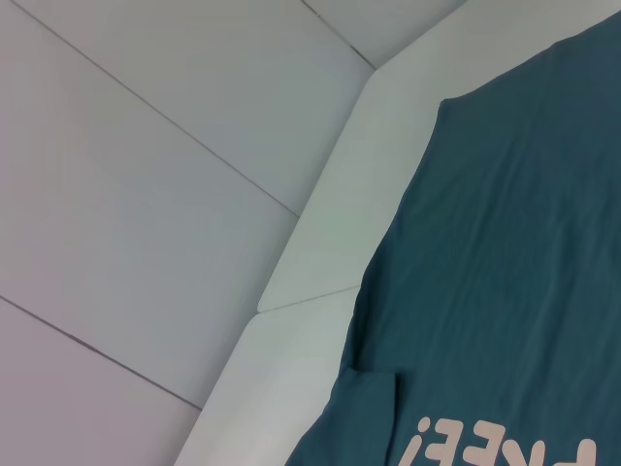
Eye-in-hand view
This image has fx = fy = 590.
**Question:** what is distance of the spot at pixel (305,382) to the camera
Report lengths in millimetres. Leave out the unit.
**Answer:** 691

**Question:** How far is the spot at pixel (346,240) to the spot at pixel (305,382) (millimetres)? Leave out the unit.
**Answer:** 232

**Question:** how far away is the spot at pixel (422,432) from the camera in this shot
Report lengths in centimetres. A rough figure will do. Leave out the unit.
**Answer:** 48

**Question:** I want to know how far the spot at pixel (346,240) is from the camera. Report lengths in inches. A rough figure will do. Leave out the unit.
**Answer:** 33

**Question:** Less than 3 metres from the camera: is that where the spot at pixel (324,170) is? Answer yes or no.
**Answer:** yes

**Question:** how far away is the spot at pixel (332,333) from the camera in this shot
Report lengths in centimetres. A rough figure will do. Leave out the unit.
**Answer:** 71

